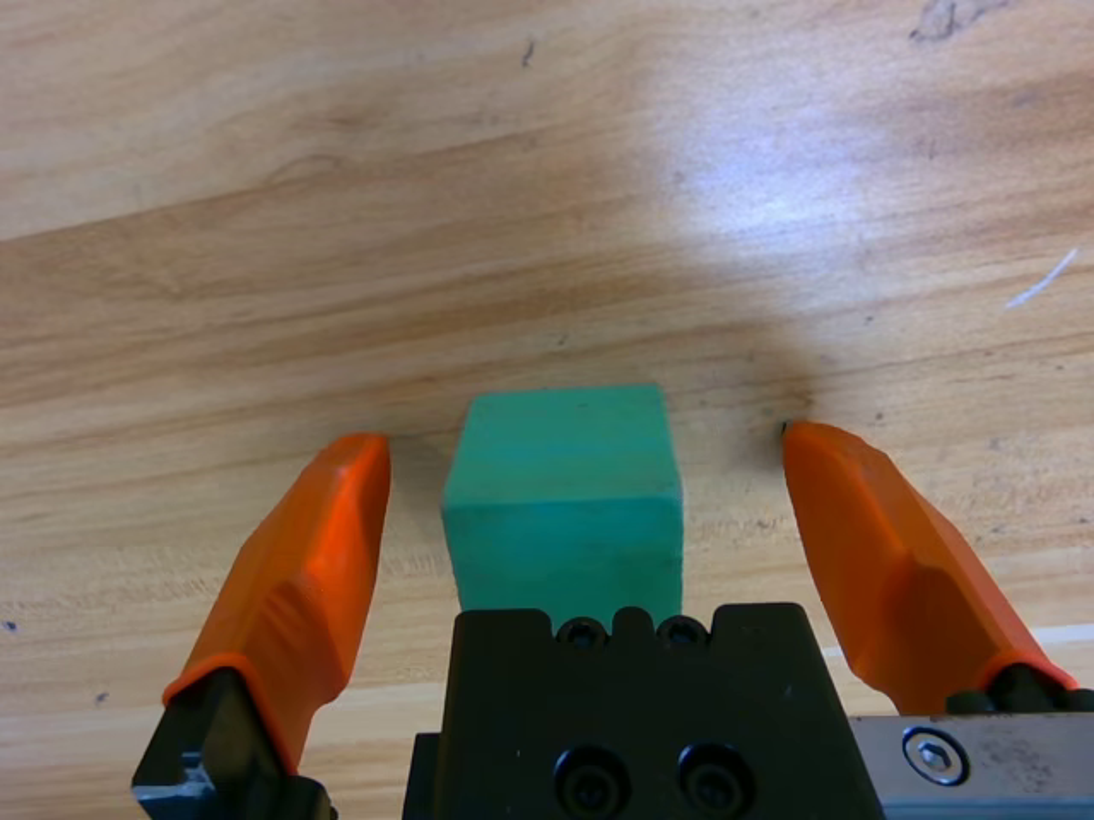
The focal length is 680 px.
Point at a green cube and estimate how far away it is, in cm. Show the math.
Pixel: (564, 511)
Opposite edges: (443, 515), (680, 503)
Size in pixels = √((680 - 443)² + (515 - 503)²) = 237 px
Physical size ≈ 3.9 cm
Depth = focal length · physical size / size in pixels = 680 · 3.9 / 237 = 11.2 cm
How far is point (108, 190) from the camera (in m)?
0.130
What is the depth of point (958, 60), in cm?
11.1
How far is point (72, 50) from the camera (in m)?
0.118
